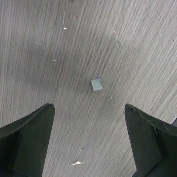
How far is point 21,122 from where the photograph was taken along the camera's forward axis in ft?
0.315

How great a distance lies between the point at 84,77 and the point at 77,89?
0.017 m

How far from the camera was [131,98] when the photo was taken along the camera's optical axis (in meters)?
0.178

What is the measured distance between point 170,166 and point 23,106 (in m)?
0.168

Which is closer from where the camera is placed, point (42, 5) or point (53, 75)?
point (42, 5)

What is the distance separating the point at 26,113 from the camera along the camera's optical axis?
7.38 inches

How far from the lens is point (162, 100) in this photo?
18.0 cm

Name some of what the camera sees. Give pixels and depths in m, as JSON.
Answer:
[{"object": "tiny grey cube", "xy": [97, 84], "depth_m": 0.170}]

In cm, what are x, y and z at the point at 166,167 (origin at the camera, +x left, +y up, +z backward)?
(-3.9, -4.0, -7.0)

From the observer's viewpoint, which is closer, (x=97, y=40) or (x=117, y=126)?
(x=97, y=40)

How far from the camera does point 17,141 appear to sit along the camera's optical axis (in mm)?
76

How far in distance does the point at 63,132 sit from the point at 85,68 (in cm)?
9.7

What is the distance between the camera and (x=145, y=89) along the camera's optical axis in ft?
0.569

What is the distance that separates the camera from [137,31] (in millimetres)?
145

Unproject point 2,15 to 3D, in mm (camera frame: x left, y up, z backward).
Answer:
(82, 69, -139)

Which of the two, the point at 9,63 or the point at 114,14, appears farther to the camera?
the point at 9,63

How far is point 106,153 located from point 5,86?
0.170 m

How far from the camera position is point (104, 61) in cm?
15.8
